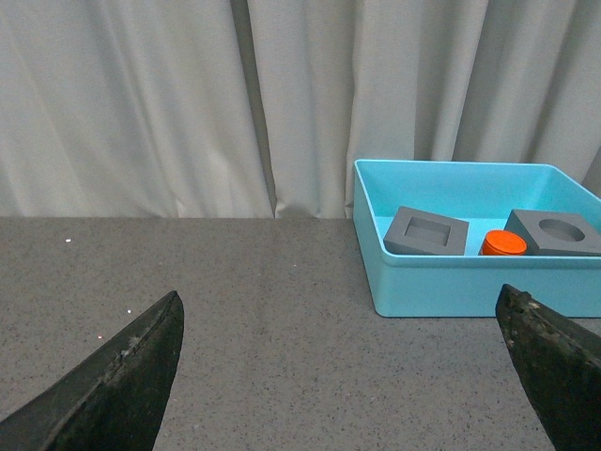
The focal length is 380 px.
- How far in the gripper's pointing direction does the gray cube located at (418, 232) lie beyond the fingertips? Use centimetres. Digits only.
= 32.6
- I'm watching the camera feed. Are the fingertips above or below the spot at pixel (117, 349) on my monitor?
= Above.
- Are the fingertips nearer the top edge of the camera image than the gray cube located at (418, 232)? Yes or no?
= No.
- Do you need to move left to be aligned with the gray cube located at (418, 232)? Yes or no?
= No.
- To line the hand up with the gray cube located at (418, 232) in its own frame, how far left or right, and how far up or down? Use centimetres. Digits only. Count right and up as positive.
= [13.9, -17.0]
